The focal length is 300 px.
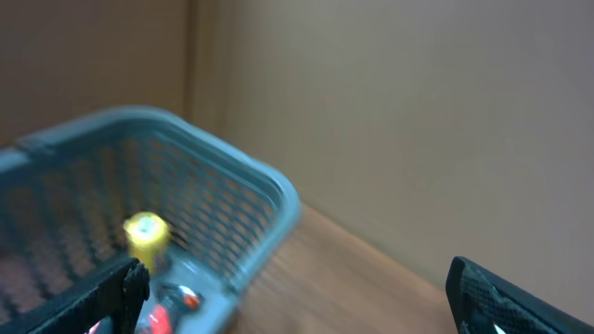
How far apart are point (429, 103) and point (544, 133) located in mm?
183

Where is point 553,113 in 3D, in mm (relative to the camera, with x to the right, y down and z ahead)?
(401, -85, 466)

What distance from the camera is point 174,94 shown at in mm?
683

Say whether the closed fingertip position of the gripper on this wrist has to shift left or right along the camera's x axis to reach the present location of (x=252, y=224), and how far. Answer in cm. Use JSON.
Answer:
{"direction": "left", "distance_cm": 6.3}

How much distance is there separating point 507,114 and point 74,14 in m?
0.693

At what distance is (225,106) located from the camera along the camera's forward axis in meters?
0.816

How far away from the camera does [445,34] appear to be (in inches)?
19.38

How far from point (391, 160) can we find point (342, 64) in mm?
221

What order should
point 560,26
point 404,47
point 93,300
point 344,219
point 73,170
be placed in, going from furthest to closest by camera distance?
1. point 344,219
2. point 404,47
3. point 560,26
4. point 73,170
5. point 93,300

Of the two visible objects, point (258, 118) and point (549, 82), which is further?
point (258, 118)

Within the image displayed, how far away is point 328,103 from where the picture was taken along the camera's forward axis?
0.656m

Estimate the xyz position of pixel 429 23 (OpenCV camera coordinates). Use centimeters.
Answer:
(21.9, -24.0, 49.7)

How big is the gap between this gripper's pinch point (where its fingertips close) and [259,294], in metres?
0.517

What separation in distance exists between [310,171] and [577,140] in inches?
19.83

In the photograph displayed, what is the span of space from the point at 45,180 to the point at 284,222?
0.294 m

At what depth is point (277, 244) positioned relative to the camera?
0.320 meters

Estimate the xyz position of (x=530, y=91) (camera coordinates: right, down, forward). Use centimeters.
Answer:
(36.7, -12.1, 46.9)

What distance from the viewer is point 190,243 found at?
52.9cm

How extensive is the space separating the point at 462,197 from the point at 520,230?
116 millimetres

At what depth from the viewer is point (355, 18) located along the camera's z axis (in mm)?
552

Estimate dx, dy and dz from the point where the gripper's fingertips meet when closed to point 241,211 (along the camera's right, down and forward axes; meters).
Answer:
(-0.080, 0.030, 0.341)

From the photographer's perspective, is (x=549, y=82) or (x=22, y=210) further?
(x=549, y=82)

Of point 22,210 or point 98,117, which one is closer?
point 22,210

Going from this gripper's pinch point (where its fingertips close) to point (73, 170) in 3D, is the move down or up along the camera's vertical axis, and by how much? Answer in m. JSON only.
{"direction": "up", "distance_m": 0.030}

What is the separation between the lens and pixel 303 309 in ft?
1.847

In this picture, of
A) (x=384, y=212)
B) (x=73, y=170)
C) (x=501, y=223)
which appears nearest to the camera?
(x=73, y=170)

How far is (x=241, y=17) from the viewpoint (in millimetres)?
674
